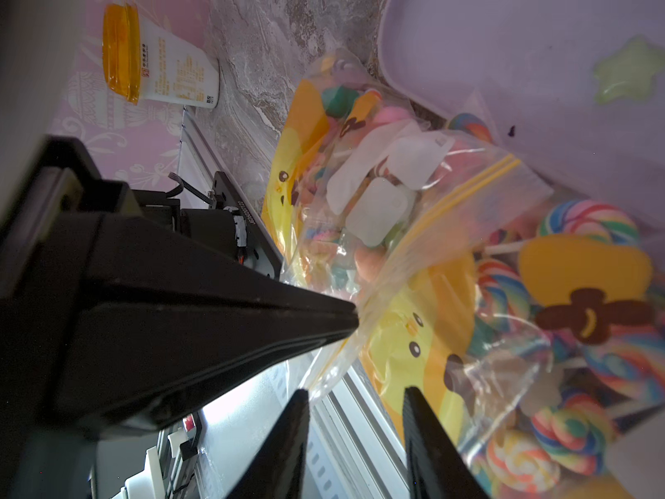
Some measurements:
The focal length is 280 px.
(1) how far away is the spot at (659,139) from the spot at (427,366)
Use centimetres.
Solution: They're about 12.2 cm apart.
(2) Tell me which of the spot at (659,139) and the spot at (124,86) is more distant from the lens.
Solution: Probably the spot at (124,86).
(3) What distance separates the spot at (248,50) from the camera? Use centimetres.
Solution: Around 32.6 cm.
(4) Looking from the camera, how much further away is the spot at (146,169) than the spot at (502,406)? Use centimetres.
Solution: By about 46.1 cm.
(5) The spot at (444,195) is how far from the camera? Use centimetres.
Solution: 10.2 cm from the camera.
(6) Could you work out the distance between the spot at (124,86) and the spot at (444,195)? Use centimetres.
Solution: roughly 39.3 cm
